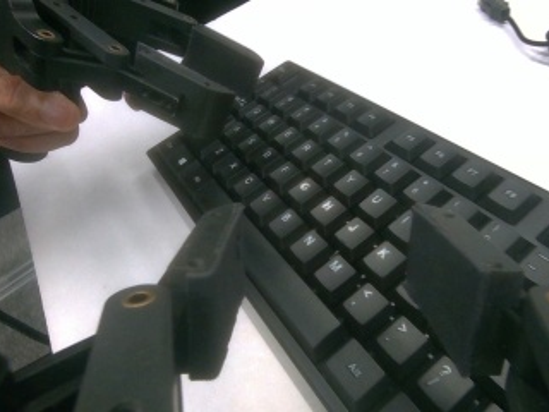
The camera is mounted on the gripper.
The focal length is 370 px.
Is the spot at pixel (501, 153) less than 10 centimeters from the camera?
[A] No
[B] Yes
A
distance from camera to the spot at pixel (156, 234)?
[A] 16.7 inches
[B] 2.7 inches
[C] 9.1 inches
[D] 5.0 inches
C
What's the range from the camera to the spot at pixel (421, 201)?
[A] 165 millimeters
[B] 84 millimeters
A
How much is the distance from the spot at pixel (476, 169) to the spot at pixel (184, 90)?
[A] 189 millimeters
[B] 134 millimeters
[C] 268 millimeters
B
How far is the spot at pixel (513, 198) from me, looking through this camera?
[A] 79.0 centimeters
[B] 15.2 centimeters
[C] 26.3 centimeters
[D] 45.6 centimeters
B
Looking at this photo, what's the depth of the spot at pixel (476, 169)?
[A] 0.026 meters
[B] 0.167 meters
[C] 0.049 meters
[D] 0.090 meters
B
